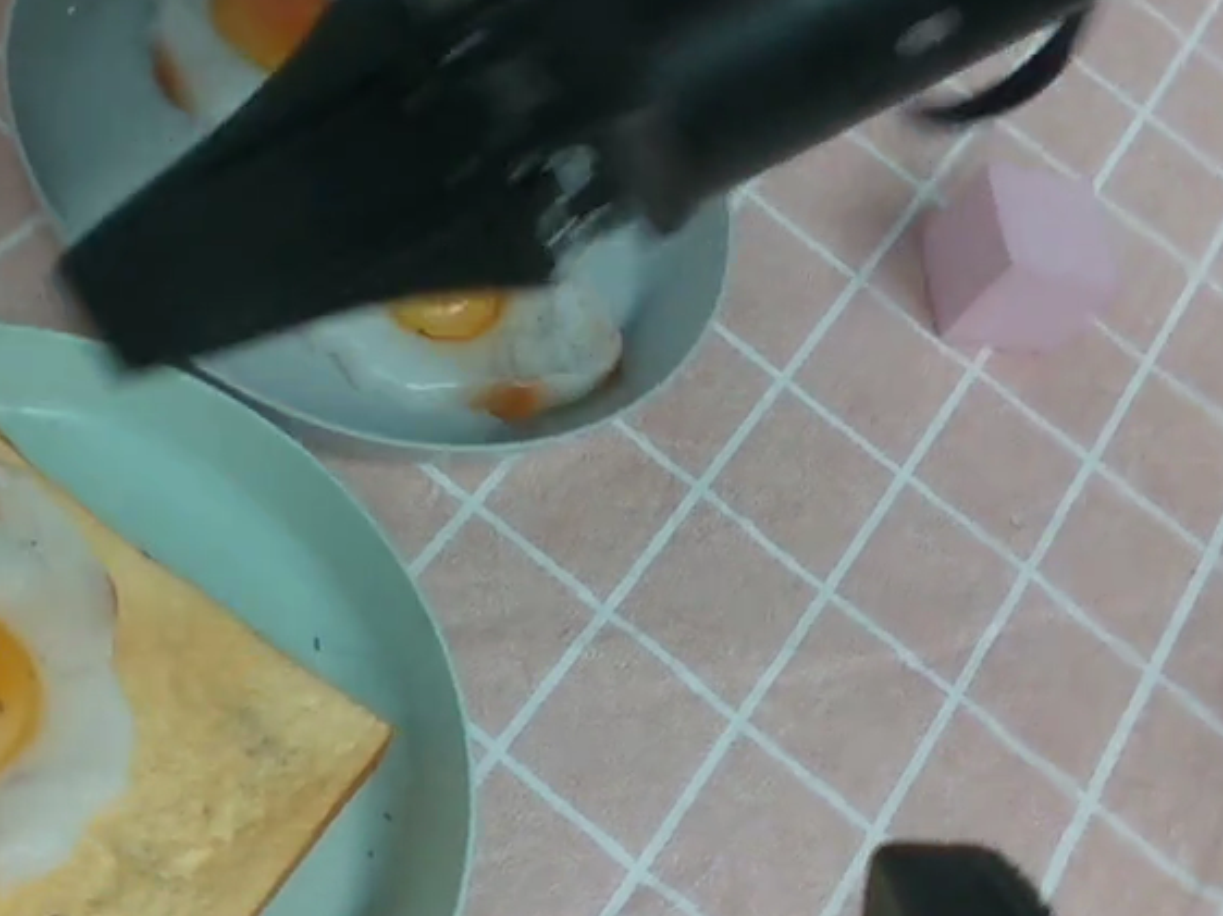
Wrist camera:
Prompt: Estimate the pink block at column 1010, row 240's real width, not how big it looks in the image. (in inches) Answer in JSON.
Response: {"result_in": 1.9}

